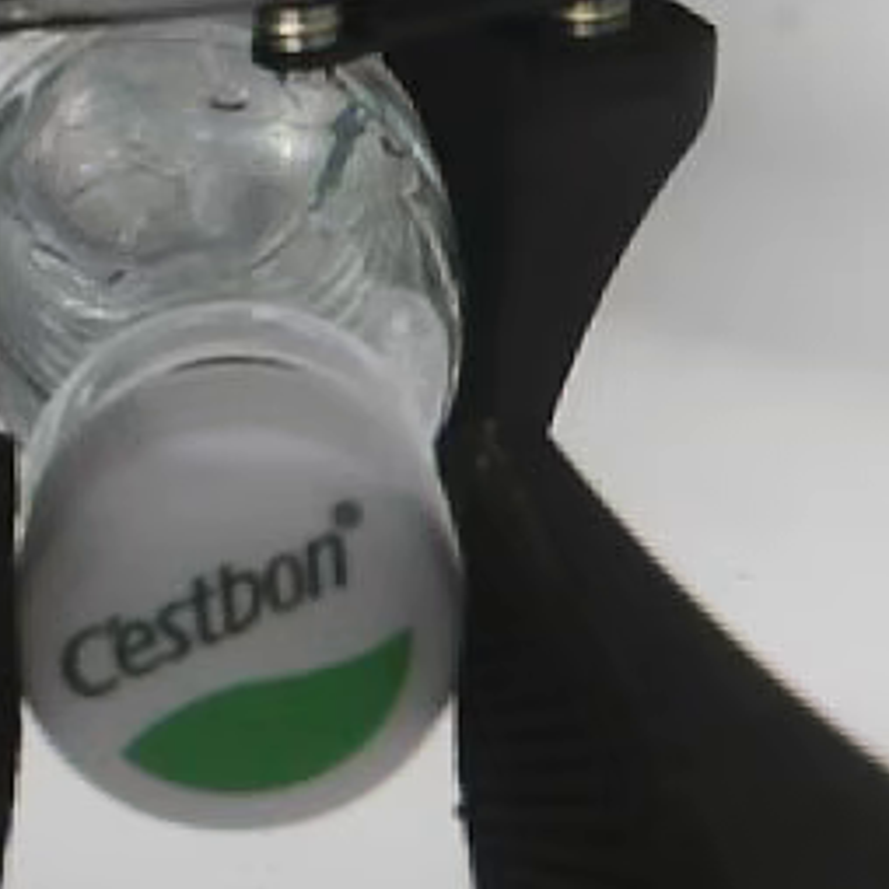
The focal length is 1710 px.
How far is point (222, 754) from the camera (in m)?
0.12
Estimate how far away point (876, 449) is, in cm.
31.4
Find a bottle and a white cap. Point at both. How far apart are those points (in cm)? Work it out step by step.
Bottle: pixel (201, 243), depth ≈ 16.9 cm
White cap: pixel (239, 582), depth ≈ 11.6 cm
Difference across the image ≈ 2.2 cm
Depth difference = 16.9 − 11.6 = 5.3 cm
Distance = √(difference across the image² + depth difference²) = √(2.2² + 5.3²) = 5.7 cm
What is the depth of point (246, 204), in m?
0.17
